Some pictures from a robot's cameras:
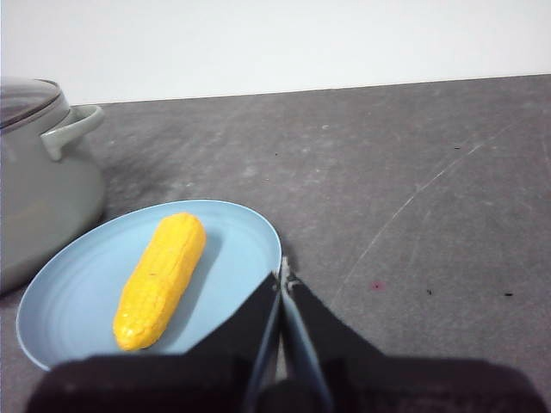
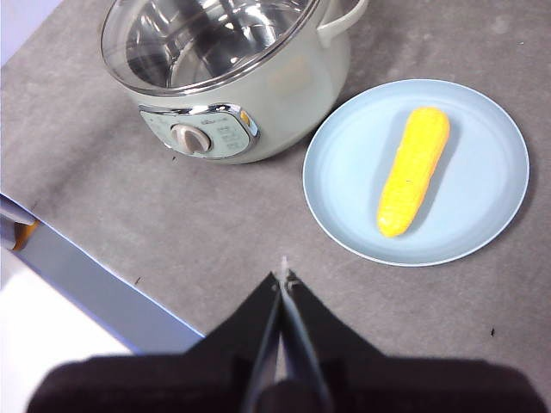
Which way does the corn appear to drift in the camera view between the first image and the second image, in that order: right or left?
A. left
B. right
B.
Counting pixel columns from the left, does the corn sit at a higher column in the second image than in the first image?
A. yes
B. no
A.
